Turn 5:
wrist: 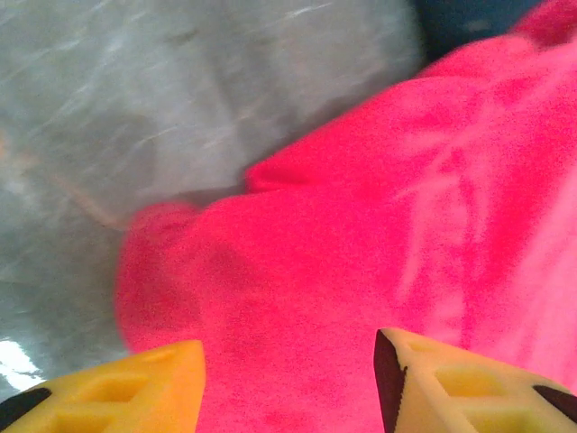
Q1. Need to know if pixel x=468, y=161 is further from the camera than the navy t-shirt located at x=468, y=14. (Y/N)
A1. Y

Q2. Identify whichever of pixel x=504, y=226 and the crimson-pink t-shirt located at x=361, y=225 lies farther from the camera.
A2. Pixel x=504, y=226.

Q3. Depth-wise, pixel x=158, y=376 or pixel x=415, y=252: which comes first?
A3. Closer: pixel x=158, y=376

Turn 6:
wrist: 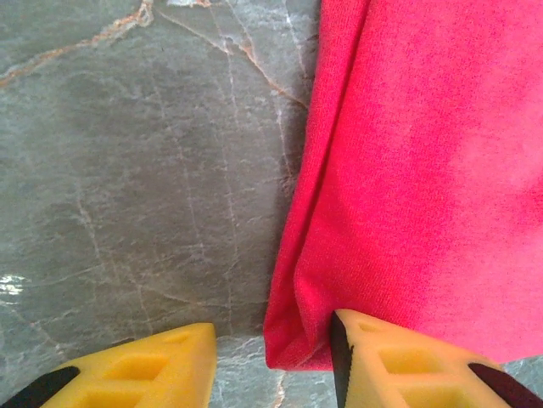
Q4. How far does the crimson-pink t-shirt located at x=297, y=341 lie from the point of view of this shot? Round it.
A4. It's about 0.09 m away.

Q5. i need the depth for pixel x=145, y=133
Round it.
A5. Its depth is about 0.08 m.

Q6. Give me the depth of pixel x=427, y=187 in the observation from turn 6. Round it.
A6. 0.10 m.

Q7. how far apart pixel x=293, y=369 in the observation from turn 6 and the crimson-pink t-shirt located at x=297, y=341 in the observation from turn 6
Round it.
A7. About 0.01 m.

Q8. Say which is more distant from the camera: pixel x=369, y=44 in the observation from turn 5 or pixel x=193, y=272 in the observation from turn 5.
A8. Probably pixel x=369, y=44 in the observation from turn 5.

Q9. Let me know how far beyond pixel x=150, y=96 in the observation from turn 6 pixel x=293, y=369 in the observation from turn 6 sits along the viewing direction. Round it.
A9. Close to 0.02 m.

